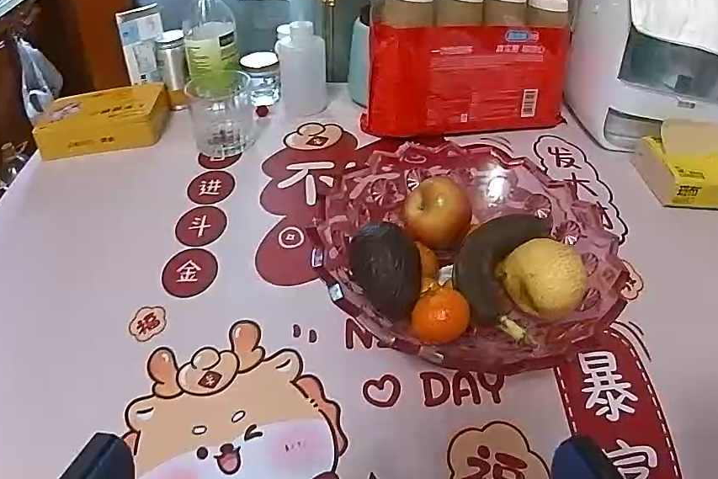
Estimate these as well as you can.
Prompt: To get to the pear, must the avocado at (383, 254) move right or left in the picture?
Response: right

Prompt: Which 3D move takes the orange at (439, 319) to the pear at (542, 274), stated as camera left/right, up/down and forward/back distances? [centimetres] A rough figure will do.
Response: right 8cm / up 3cm / back 0cm

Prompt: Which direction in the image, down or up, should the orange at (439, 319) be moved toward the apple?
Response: up

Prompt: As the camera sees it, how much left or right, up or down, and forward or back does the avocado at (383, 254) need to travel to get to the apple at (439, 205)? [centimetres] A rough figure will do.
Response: right 5cm / up 5cm / forward 5cm

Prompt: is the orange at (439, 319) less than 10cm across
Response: yes

